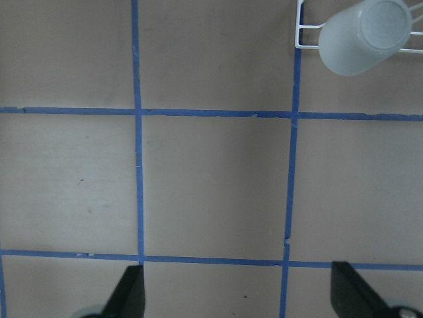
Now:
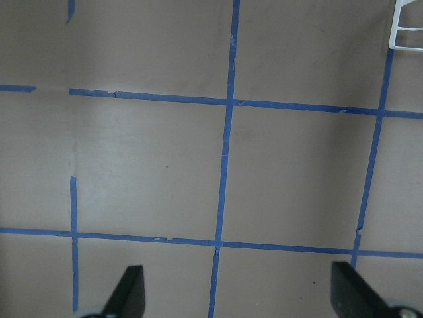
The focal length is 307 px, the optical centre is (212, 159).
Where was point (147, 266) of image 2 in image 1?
[73, 283]
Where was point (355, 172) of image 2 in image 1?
[275, 178]
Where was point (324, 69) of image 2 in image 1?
[231, 73]
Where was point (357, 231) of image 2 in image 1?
[285, 241]
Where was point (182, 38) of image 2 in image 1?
[84, 50]
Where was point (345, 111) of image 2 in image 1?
[257, 115]
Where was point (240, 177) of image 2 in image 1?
[157, 188]
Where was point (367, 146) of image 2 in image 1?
[284, 151]
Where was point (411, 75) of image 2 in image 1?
[323, 73]
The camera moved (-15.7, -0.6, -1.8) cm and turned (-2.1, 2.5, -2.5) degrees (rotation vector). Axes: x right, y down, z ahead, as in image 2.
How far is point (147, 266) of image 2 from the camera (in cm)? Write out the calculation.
Match in image 1: (73, 283)
Lens distortion: small
With the camera's turn undone = (73, 283) rotated by (2.1, -2.5, 2.5) degrees = (53, 266)
Parallax in x = 53 - 147 = -94 px
Pixels from centre = 53 - 212 = -159 px
Depth = (focal length · move right - pixels from centre · move ahead) / parallax = (307 · (-15.7) - (-159) · (-1.8)) / (-94) = (-4819.9 - 286.2) / (-94) = -5106.1 / (-94) = 54.3 cm
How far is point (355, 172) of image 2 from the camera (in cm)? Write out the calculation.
Match in image 1: (275, 178)
Lens distortion: small
With the camera's turn undone = (275, 178) rotated by (2.1, -2.5, 2.5) degrees = (260, 169)
Parallax in x = 260 - 355 = -95 px
Pixels from centre = 260 - 212 = 48 px
Depth = (focal length · move right - pixels from centre · move ahead) / parallax = (307 · (-15.7) - 48 · (-1.8)) / (-95) = (-4819.9 - (-86.4)) / (-95) = -4733.5 / (-95) = 49.8 cm
